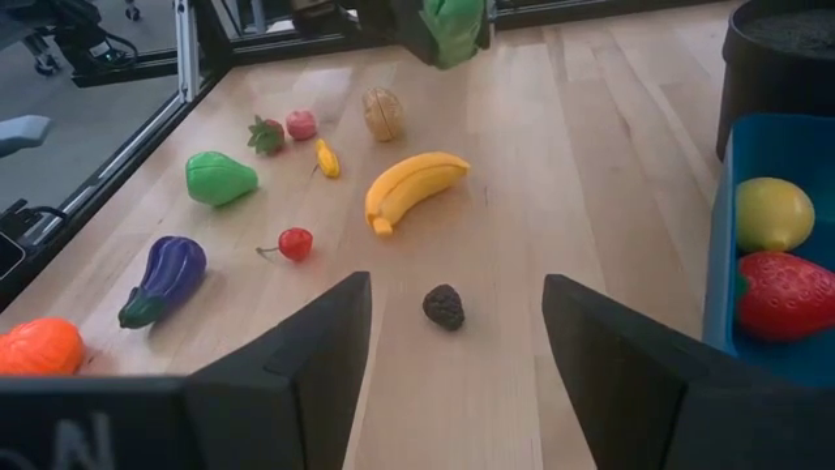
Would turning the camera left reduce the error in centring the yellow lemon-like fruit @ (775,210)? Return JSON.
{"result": "no"}

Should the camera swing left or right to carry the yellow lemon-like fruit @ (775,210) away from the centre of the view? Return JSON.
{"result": "left"}

